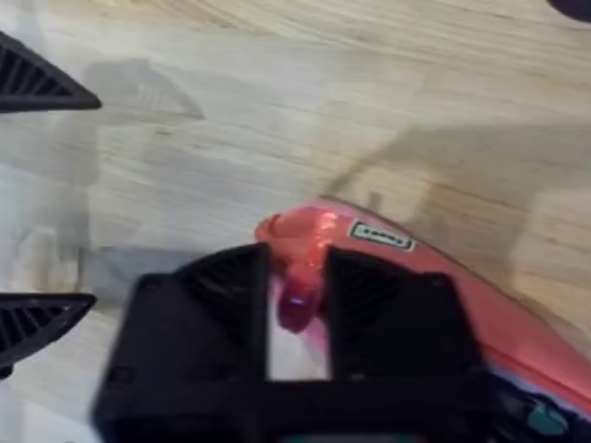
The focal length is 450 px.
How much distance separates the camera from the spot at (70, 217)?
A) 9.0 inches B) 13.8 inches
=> B
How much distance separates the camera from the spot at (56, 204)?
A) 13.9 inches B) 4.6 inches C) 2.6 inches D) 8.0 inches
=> A
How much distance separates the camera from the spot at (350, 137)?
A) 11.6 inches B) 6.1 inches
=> A
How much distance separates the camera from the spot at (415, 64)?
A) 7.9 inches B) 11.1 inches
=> B
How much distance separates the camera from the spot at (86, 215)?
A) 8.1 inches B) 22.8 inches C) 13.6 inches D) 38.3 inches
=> C
